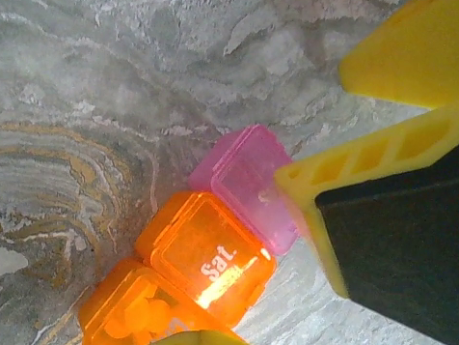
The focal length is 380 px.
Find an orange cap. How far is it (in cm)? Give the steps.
Position in the image: (195, 243)
Endpoints: (158, 212), (261, 292)
Apparent span = sqrt((261 - 158)^2 + (292 - 212)^2) = 130 px
True span: about 4.2 cm
Depth = focal length * true span / apparent span = 380 * 4.2 / 130 = 12.3 cm
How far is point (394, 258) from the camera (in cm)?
8.2
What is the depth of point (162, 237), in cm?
11.0
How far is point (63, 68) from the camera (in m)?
0.116
